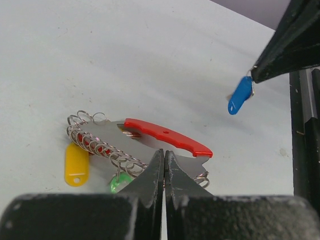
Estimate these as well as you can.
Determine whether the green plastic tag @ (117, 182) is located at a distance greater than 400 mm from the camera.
No

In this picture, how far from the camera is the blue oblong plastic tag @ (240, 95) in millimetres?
246 mm

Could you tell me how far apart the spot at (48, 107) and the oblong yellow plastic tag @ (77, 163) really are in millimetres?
84 mm

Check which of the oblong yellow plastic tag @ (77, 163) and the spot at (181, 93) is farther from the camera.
The spot at (181, 93)

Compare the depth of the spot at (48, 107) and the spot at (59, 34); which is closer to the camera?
The spot at (48, 107)

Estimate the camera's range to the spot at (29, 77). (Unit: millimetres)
286 mm

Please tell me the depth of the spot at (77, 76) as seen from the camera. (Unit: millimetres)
307 mm

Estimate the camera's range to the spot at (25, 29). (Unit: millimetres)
342 mm

